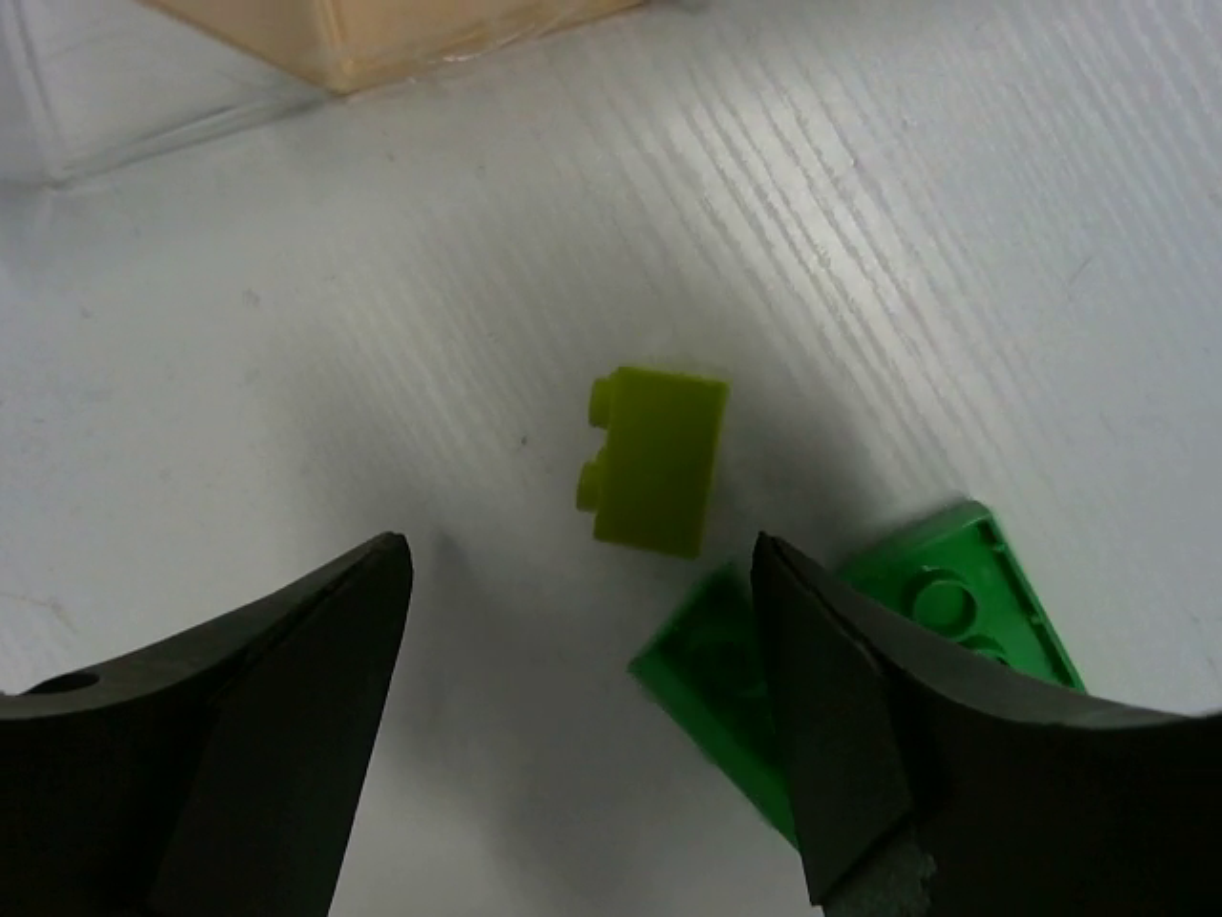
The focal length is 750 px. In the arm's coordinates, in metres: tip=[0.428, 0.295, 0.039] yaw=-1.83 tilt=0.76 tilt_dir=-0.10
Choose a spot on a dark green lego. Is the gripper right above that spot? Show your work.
Dark green lego: pixel (944, 600)
Where the gripper would land: (595, 532)
Offset right in the picture ≈ 0.073 m
Offset up in the picture ≈ -0.009 m
Picture right, in the arm's axes = (cos(yaw), sin(yaw)) = (cos(-1.83), sin(-1.83)) = (-0.256, -0.967)
Picture up, in the arm's axes = (-sin(yaw), cos(yaw)) = (0.967, -0.256)
Move = offset right × picture right + offset up × picture up = 0.073 × (-0.256, -0.967) + (-0.009) × (0.967, -0.256) = (-0.027, -0.068) m
Target = tip + move = (0.428, 0.295) + (-0.027, -0.068) = (0.401, 0.227) m
Length of the move = √((-0.027)² + (-0.068)²) = 0.073 m
Lined up (within 0.02 m)? 0.073 ≥ 0.02, so no
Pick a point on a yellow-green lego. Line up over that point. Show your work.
Yellow-green lego: pixel (659, 461)
Where the gripper would land: (595, 532)
Offset right in the picture ≈ 0.016 m
Offset up in the picture ≈ 0.021 m
Picture right, in the arm's axes = (cos(yaw), sin(yaw)) = (cos(-1.83), sin(-1.83)) = (-0.256, -0.967)
Picture up, in the arm's axes = (-sin(yaw), cos(yaw)) = (0.967, -0.256)
Move = offset right × picture right + offset up × picture up = 0.016 × (-0.256, -0.967) + 0.021 × (0.967, -0.256) = (0.016, -0.021) m
Target = tip + move = (0.428, 0.295) + (0.016, -0.021) = (0.444, 0.274) m
Length of the move = √(0.016² + (-0.021)²) = 0.026 m
Lined up to begin with (within 0.02 m)? 0.026 ≥ 0.02, so no
